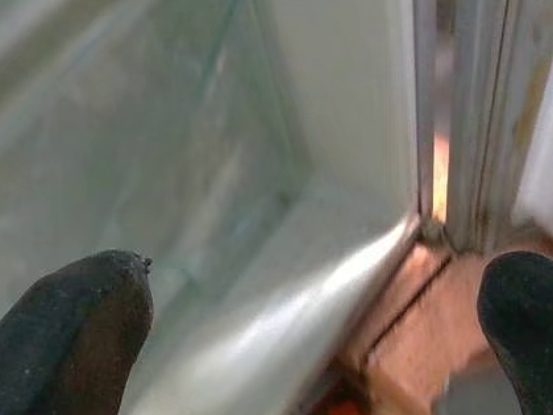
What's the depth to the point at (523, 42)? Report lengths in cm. 23.4cm.
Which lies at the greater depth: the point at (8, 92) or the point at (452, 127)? The point at (452, 127).
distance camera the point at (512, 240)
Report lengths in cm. 37.9cm.
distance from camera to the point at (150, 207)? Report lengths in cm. 30.3cm.
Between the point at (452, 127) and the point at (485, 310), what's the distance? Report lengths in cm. 22.4cm.
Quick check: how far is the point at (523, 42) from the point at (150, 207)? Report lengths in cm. 20.3cm.
